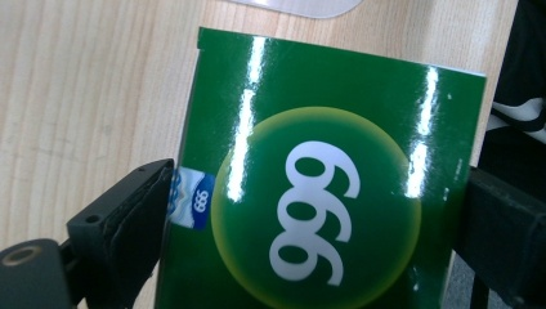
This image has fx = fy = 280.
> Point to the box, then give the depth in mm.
(322, 187), 71mm
